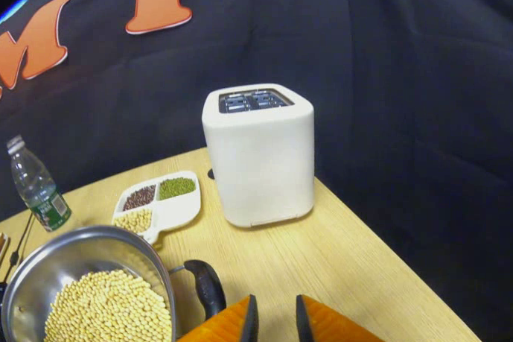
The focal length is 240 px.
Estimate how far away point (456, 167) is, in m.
0.430
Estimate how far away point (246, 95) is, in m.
0.325
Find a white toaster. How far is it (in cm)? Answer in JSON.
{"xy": [257, 116], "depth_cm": 22.2}
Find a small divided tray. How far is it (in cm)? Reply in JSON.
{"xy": [177, 209], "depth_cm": 33.0}
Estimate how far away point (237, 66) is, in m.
0.543
